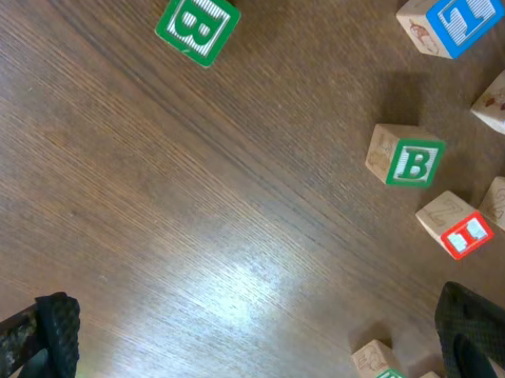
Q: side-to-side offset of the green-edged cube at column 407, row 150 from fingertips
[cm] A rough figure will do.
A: right: 9 centimeters
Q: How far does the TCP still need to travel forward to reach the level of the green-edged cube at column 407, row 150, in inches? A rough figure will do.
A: approx. 5 inches
